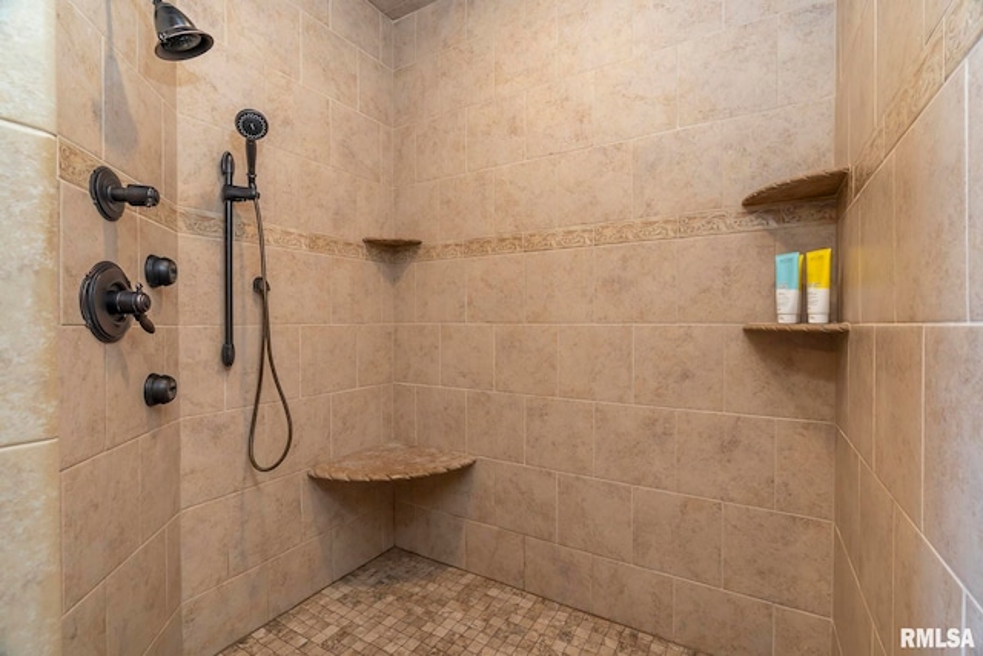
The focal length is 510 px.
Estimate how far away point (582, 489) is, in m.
1.647
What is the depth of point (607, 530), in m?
1.604
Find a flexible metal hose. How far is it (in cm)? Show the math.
Position in the image: (261, 364)
Endpoints: (258, 202), (271, 469)
Span in the image = sqrt((271 - 258)^2 + (469 - 202)^2) = 267 px
Physical span ≈ 82.8 cm
Depth = focal length * physical span / span in the image = 510 * 82.8 / 267 = 158.2 cm
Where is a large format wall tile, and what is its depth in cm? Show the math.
Position in the image: (933, 211)
Endpoints: (926, 318), (960, 69)
Span in the image = sqrt((960 - 926)^2 + (318 - 69)^2) = 251 px
Physical span ≈ 37.5 cm
Depth = focal length * physical span / span in the image = 510 * 37.5 / 251 = 76.2 cm
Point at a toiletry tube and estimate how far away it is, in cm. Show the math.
Position in the image: (817, 284)
Endpoints: (817, 323), (819, 249)
Span in the image = sqrt((819 - 817)^2 + (323 - 249)^2) = 74 px
Physical span ≈ 17.7 cm
Depth = focal length * physical span / span in the image = 510 * 17.7 / 74 = 122.0 cm
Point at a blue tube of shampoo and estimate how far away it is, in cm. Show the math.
Position in the image: (788, 288)
Endpoints: (788, 254), (788, 323)
Span in the image = 323 - 254 = 69 px
Physical span ≈ 17.3 cm
Depth = focal length * physical span / span in the image = 510 * 17.3 / 69 = 127.9 cm
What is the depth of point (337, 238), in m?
1.838
